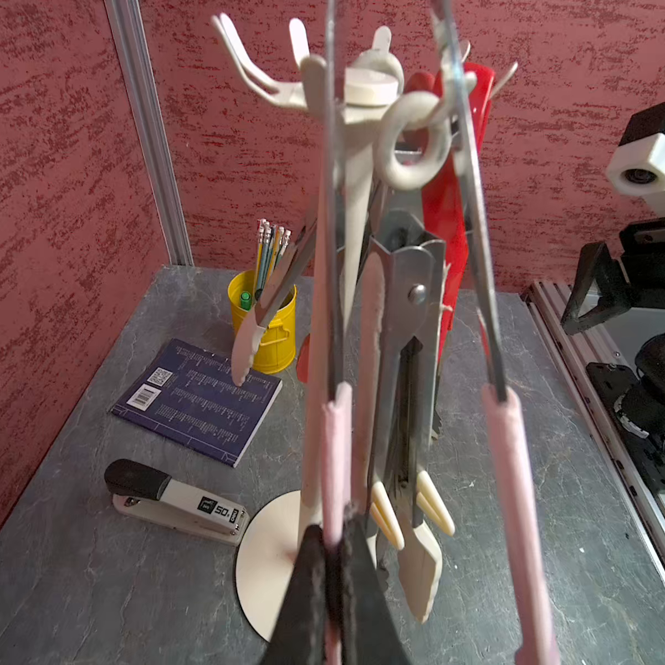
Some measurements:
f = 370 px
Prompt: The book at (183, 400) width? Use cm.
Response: 13.2

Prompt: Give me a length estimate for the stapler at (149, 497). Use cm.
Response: 14.8

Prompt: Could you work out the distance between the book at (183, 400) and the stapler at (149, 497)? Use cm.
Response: 15.0

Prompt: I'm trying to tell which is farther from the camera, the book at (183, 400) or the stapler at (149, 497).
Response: book

